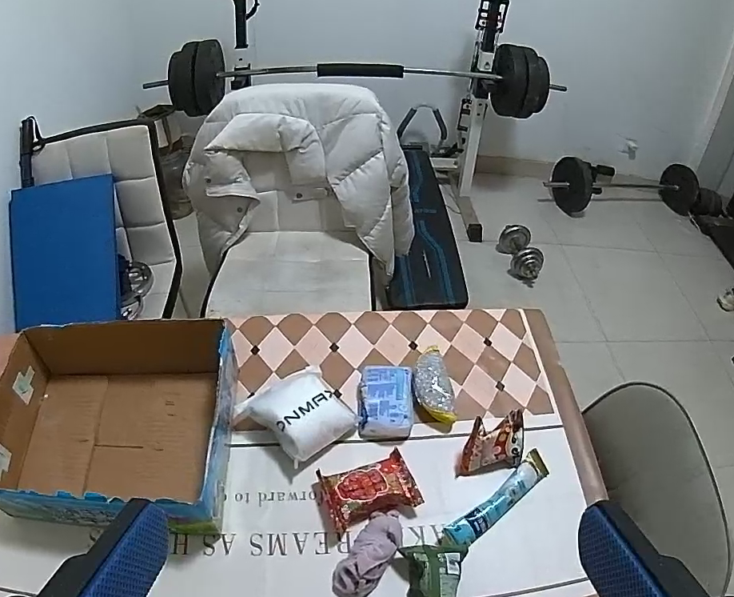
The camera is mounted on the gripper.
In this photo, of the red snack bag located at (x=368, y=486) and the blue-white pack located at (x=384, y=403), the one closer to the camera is the red snack bag.
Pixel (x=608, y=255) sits 214.7 centimetres from the camera.
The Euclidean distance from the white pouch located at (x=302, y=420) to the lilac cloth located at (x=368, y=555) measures 18.7 centimetres.
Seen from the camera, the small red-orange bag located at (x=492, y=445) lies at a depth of 58.7 centimetres.
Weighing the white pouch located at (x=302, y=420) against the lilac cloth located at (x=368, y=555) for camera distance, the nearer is the lilac cloth.
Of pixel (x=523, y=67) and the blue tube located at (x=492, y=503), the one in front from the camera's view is the blue tube located at (x=492, y=503).
